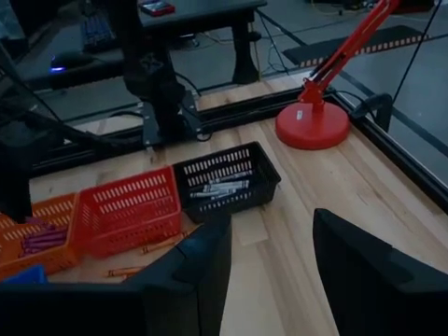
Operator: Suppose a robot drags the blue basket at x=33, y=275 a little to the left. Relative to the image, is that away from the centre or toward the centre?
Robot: Away from the centre.
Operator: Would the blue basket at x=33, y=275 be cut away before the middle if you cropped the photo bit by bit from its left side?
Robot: Yes.
